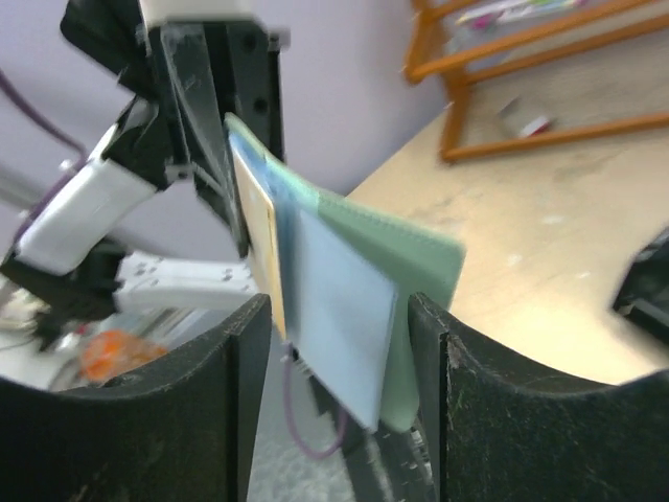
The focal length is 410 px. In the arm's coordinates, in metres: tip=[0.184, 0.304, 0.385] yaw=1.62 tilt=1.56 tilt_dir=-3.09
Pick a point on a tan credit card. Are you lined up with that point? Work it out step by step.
Tan credit card: at (256, 203)
Going straight down, the gripper lands at: (583, 468)
Gap right in the picture: about -0.027 m
Gap up in the picture: about 0.049 m
Picture right, in the arm's axes = (cos(yaw), sin(yaw)) = (cos(1.62), sin(1.62)) = (-0.049, 0.999)
Picture up, in the arm's axes = (-sin(yaw), cos(yaw)) = (-0.999, -0.049)
Move = gap right * picture right + gap up * picture up = -0.027 * (-0.049, 0.999) + 0.049 * (-0.999, -0.049) = (-0.048, -0.029) m
Target = tip + move = (0.184, 0.304) + (-0.048, -0.029) = (0.136, 0.275) m
Length of the move = sqrt((-0.048)^2 + (-0.029)^2) = 0.056 m
Lined up (within 0.02 m)? 0.056 >= 0.02, so no
